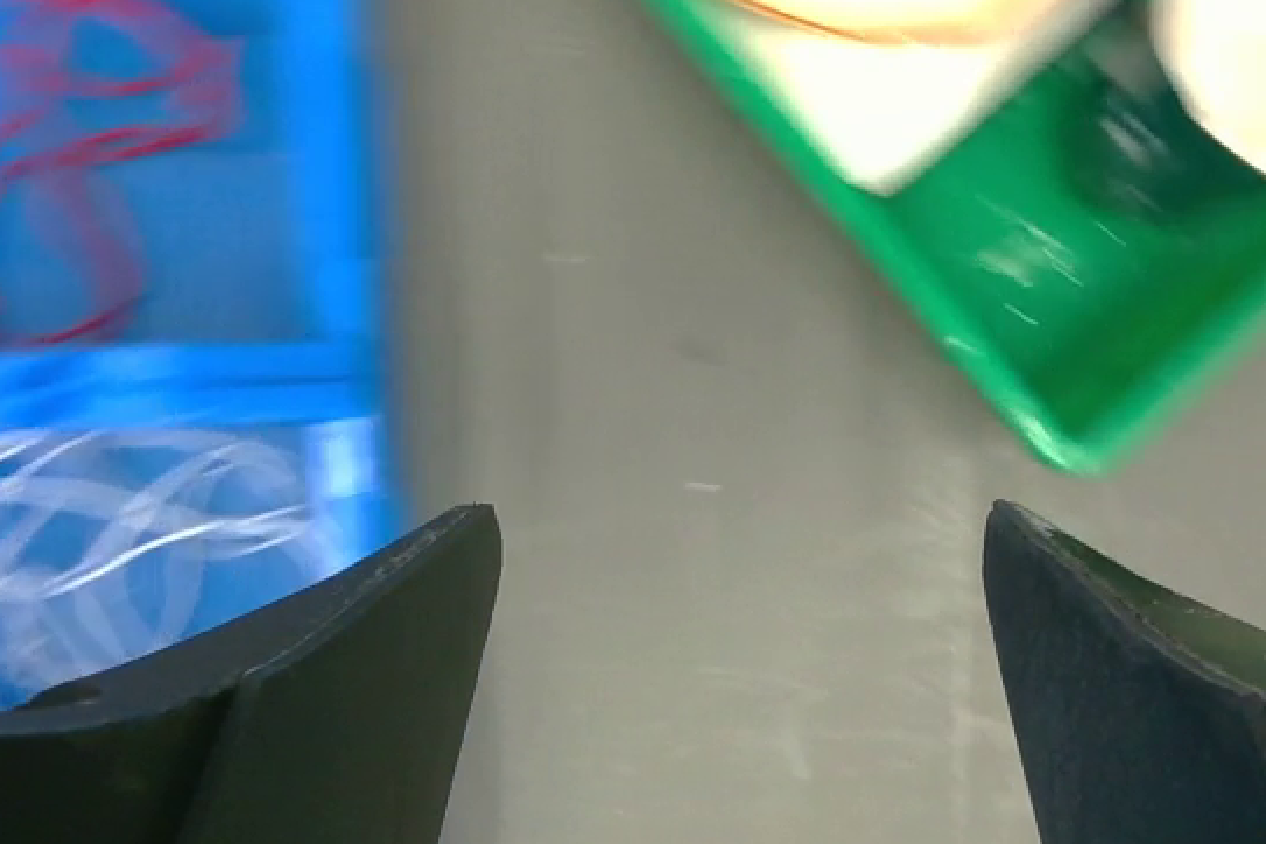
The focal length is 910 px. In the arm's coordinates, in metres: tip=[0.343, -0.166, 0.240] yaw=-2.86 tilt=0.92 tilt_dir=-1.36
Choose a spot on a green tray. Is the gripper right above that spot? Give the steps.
Green tray: pixel (1085, 320)
Going straight down, the gripper lands at: (691, 482)
Gap right in the picture ≈ 0.162 m
Gap up in the picture ≈ 0.066 m
Picture right, in the arm's axes = (cos(yaw), sin(yaw)) = (cos(-2.86), sin(-2.86)) = (-0.961, -0.278)
Picture up, in the arm's axes = (-sin(yaw), cos(yaw)) = (0.278, -0.961)
Move = gap right × picture right + gap up × picture up = 0.162 × (-0.961, -0.278) + 0.066 × (0.278, -0.961) = (-0.137, -0.108) m
New position = tip + move = (0.343, -0.166) + (-0.137, -0.108) = (0.206, -0.274) m
Length of the move = √((-0.137)² + (-0.108)²) = 0.174 m
Lined up (within 0.02 m)? 0.174 ≥ 0.02, so no
